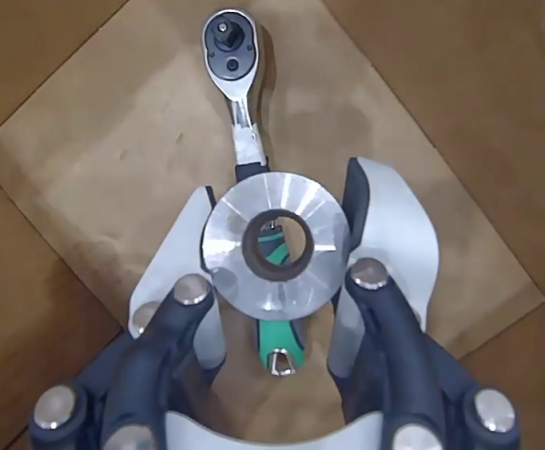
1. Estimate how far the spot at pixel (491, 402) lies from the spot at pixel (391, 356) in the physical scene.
1.9 centimeters
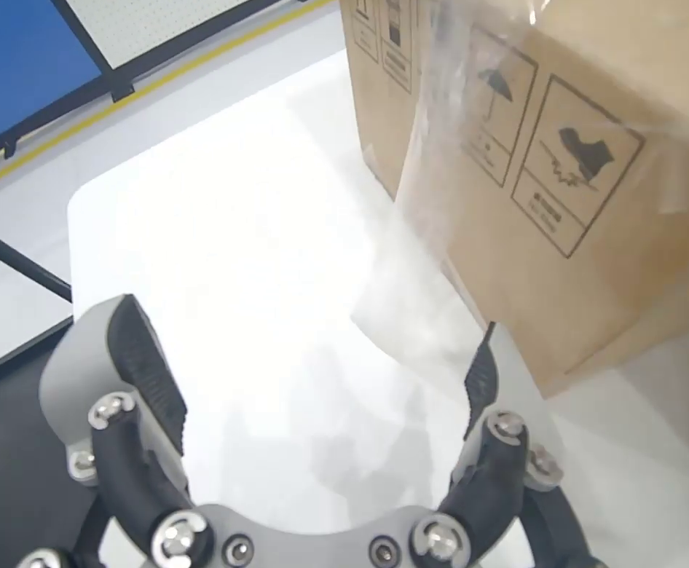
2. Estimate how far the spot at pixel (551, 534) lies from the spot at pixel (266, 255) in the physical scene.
24.8 centimeters
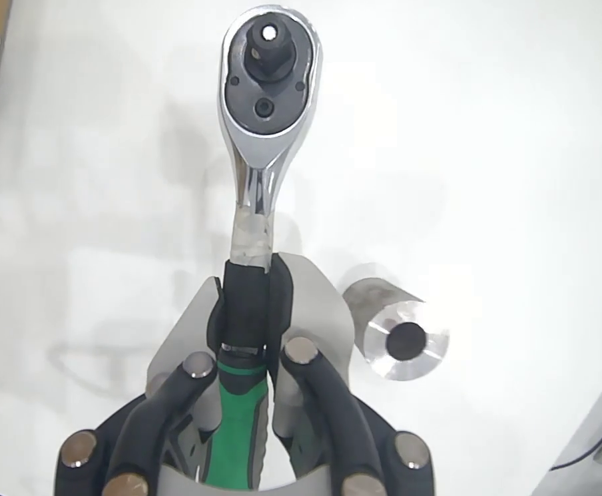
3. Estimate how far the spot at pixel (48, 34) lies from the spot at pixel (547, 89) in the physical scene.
27.6 centimeters
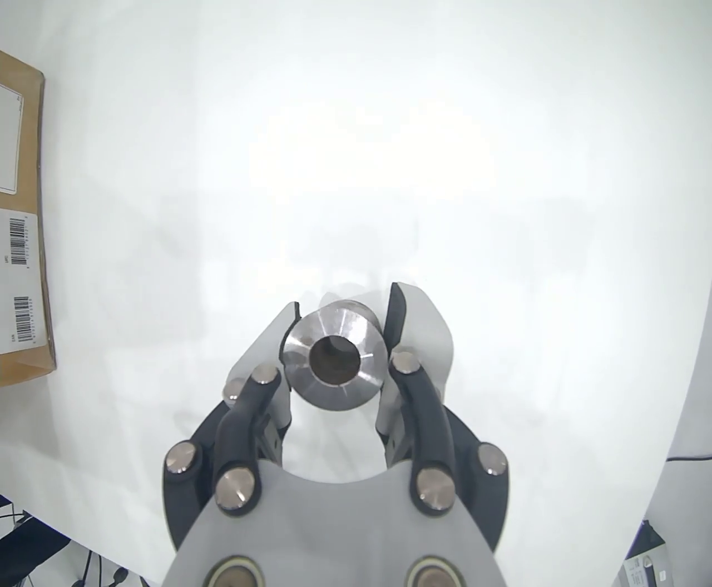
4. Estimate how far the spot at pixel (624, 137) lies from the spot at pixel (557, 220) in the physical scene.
5.0 centimeters
